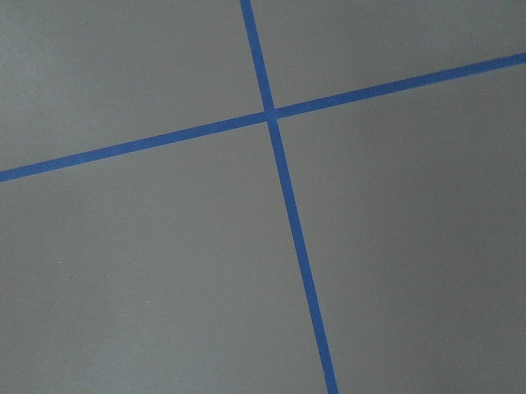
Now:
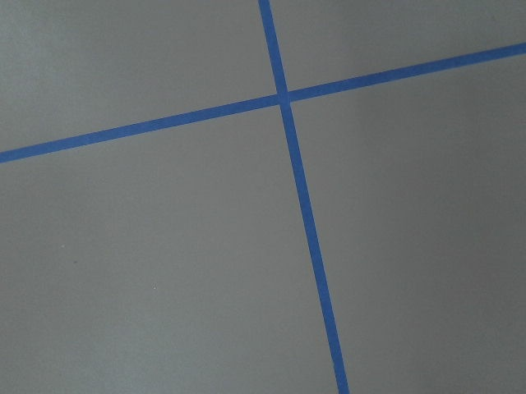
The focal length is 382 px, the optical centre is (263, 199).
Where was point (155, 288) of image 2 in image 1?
[149, 301]
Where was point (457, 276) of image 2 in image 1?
[442, 284]
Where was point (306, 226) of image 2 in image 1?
[294, 238]
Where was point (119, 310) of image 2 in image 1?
[114, 323]
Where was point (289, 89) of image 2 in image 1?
[276, 106]
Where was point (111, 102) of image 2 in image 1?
[104, 121]
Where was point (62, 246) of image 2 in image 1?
[58, 262]
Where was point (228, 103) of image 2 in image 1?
[217, 121]
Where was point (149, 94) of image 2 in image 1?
[141, 114]
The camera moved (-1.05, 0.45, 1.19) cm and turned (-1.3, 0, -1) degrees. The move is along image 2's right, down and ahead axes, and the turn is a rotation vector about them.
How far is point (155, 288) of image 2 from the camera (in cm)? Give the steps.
Match in image 1: (149, 301)
Lens distortion: small
Without the rotation = (149, 301) rotated by (1.3, 0, 1) degrees = (148, 290)
Shift in x = 148 − 155 = -7 px, too small to triangulate
Depth ≈ 36.4 cm
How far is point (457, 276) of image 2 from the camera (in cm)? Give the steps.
Match in image 1: (442, 284)
Lens distortion: small
Without the rotation = (442, 284) rotated by (1.3, 0, 1) degrees = (440, 278)
Shift in x = 440 − 457 = -17 px
Pixels from centre = 440 − 263 = 177 px
Depth = (focal length × move right − pixels from centre × move ahead) ÷ shift = (382 × (-1.05) − 177 × 1.19) ÷ (-17) = (-401.1 − 210.63) ÷ (-17) = -611.73 ÷ (-17) = 36.0 cm
